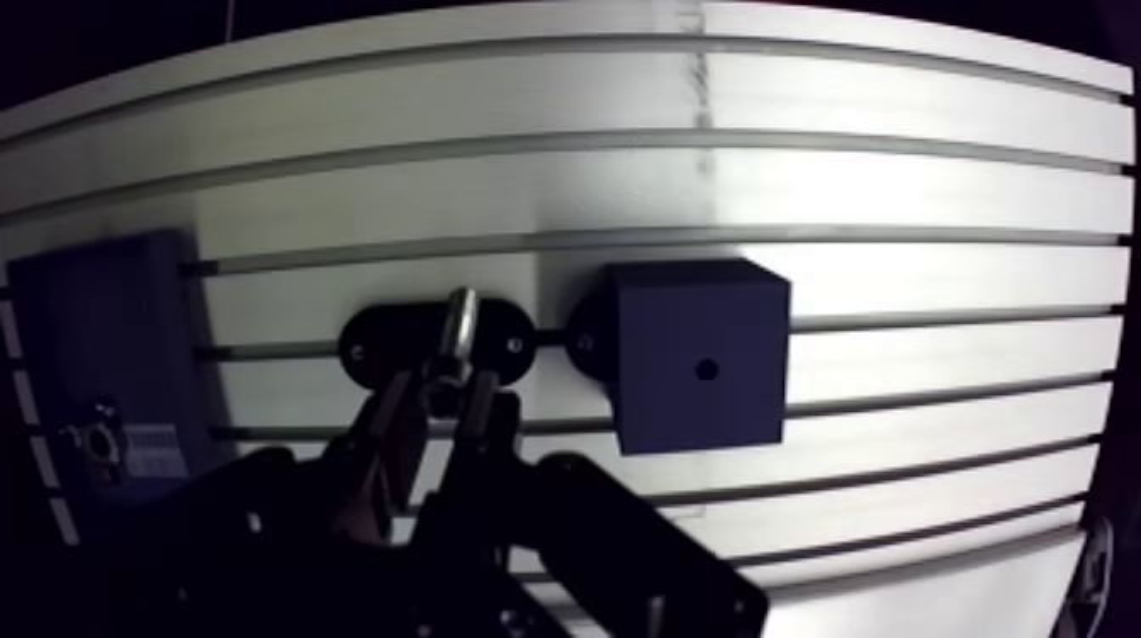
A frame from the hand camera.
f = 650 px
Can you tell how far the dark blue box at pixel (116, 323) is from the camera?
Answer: About 33 centimeters.
